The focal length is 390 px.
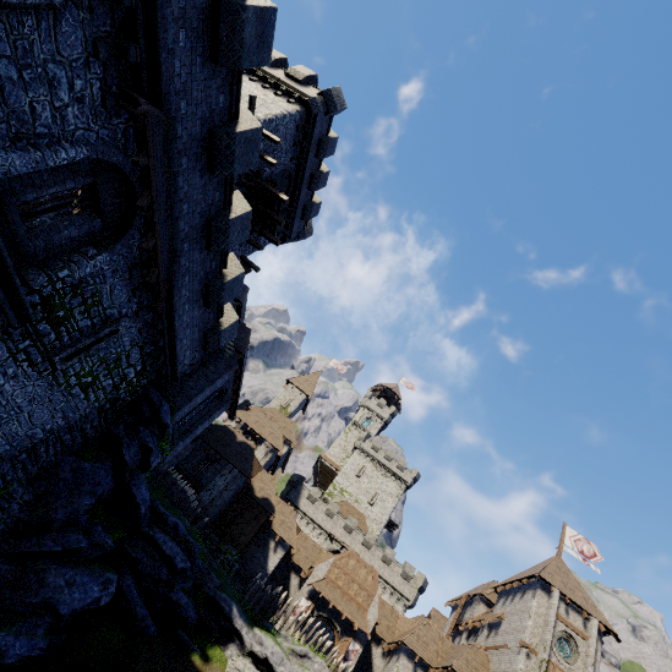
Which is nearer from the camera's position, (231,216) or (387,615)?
(231,216)

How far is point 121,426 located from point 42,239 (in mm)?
9407

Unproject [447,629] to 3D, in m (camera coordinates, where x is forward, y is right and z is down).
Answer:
(39.88, 11.60, 30.61)

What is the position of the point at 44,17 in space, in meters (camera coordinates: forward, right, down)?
(7.47, -5.36, -5.85)

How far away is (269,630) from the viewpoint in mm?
24066

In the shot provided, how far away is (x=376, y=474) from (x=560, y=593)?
33.1 m

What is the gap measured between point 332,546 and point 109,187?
160 feet

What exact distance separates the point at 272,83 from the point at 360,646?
135 ft

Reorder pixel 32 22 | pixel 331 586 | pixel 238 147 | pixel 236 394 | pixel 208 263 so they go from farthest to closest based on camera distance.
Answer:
pixel 331 586, pixel 236 394, pixel 208 263, pixel 238 147, pixel 32 22

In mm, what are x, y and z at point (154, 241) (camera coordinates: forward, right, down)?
(11254, -5113, -2653)

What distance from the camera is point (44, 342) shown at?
11.7 metres

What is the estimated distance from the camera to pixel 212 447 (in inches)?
1226

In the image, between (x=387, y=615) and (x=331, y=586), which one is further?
(x=387, y=615)

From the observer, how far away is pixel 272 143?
24.0 m

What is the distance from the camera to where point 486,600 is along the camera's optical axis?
3786 cm

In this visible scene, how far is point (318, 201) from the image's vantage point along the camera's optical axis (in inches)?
1232

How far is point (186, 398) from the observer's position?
21256 mm

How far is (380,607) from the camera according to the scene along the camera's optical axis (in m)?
36.0

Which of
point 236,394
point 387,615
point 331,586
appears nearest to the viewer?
point 236,394

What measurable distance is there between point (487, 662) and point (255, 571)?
19.9 metres

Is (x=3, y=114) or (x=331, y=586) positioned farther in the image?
(x=331, y=586)

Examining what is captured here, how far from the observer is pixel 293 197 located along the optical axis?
95.4 ft

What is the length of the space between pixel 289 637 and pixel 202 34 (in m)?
30.0
